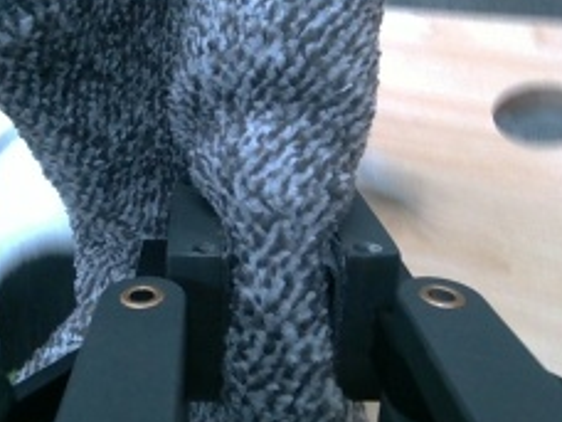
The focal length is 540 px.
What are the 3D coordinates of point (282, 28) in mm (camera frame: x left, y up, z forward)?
(0, 27, 78)

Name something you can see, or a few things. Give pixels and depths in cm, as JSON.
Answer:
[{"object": "grey knitted sock", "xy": [237, 95], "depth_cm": 8.1}]

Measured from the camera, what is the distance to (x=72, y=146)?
0.299 ft

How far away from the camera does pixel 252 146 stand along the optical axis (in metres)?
0.08

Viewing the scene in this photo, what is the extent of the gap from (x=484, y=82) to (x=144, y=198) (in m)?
0.30

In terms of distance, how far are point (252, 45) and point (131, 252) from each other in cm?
4.7

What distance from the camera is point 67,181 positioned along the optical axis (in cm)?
9.5

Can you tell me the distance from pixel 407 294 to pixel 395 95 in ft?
0.99

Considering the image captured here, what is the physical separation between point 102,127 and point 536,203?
252 mm

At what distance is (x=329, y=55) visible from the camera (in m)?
0.08

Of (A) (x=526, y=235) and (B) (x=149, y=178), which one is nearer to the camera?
(B) (x=149, y=178)

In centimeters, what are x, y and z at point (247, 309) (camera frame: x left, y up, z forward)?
(0.5, -1.4, 7.9)

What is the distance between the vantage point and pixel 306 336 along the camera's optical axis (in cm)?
7.9

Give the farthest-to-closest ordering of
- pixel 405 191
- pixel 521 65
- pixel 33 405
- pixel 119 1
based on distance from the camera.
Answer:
pixel 521 65 > pixel 405 191 > pixel 119 1 > pixel 33 405

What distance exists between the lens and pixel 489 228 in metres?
0.28

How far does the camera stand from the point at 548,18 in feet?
4.38

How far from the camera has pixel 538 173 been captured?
0.976 ft
